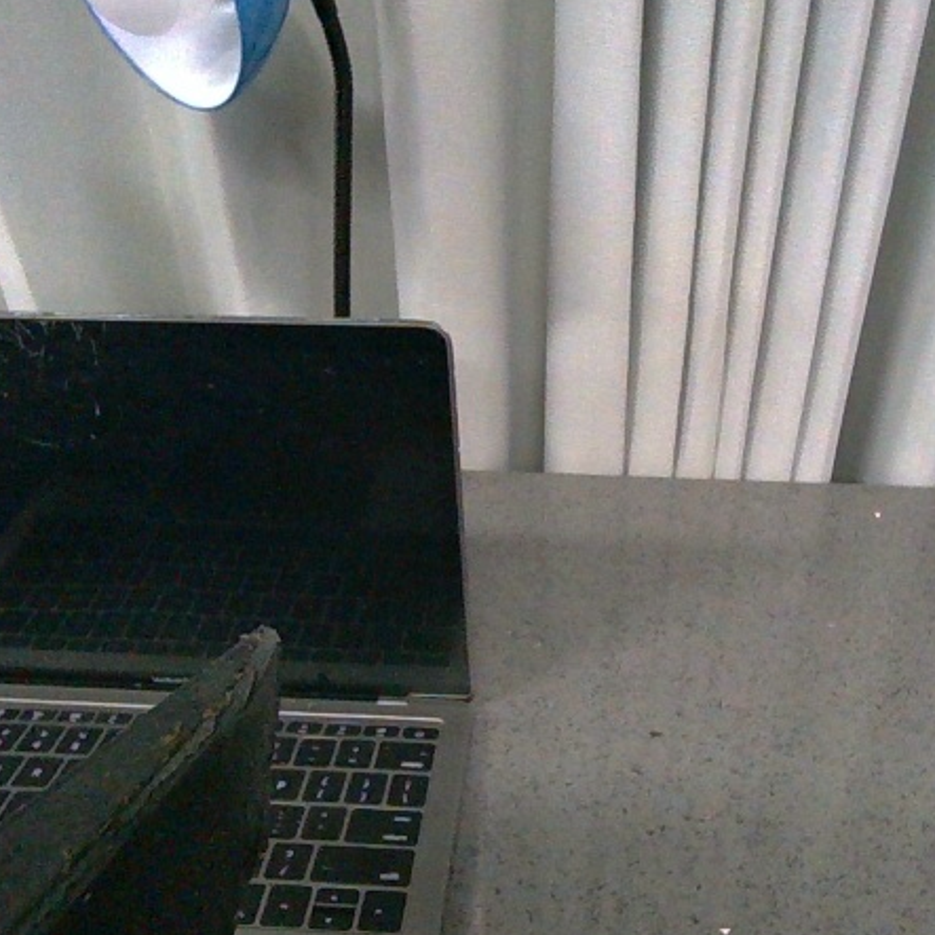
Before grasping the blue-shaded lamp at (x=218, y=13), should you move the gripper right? no
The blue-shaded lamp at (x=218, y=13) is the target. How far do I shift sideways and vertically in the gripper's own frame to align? left: 15.0 centimetres and up: 5.9 centimetres
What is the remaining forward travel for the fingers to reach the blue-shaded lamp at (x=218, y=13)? around 32.7 centimetres
